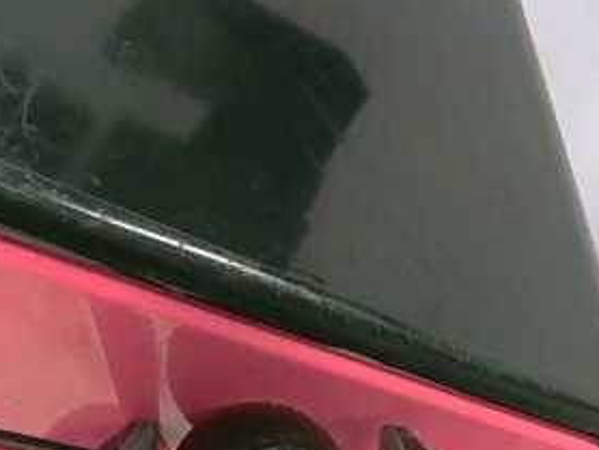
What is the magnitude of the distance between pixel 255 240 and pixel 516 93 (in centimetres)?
11.2

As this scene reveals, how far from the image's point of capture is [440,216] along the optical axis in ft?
0.518

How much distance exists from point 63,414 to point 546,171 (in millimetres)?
123

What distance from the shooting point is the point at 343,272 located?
0.130 metres

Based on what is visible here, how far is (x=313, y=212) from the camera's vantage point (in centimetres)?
13.3

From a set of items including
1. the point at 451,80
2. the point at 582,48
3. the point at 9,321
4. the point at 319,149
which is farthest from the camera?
the point at 582,48

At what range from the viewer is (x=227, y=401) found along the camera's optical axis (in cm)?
13.6

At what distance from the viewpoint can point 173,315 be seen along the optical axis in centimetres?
11.7

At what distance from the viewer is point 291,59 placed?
15.3cm

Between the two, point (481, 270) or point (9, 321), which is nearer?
point (9, 321)

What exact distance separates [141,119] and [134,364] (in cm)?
3.6

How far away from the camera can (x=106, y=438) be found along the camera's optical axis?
0.143 metres

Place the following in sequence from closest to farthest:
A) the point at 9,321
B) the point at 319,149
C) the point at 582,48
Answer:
the point at 9,321
the point at 319,149
the point at 582,48

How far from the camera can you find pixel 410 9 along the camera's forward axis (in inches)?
7.69

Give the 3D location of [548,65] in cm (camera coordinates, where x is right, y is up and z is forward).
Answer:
(14.8, 9.4, 51.7)

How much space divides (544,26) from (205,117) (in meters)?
0.422

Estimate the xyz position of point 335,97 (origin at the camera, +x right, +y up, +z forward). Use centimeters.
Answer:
(0.6, 2.2, 15.6)

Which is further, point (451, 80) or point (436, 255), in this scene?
point (451, 80)

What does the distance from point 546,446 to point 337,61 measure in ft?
0.276

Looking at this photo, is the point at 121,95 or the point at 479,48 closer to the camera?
the point at 121,95

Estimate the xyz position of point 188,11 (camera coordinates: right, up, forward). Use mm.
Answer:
(-18, 34, 140)

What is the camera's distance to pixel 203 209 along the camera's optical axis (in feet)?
0.385

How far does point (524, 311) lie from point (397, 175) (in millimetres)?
36
